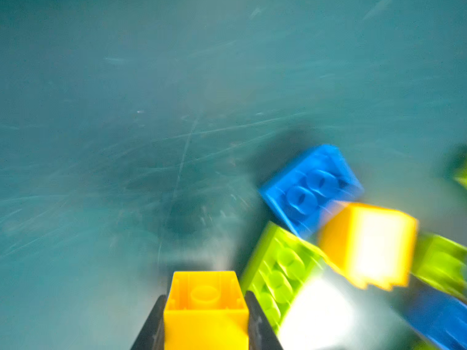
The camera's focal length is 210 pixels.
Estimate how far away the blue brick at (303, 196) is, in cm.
12.8
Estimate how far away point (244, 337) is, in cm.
7.9
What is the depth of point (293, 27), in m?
0.143
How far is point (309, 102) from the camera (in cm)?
14.8
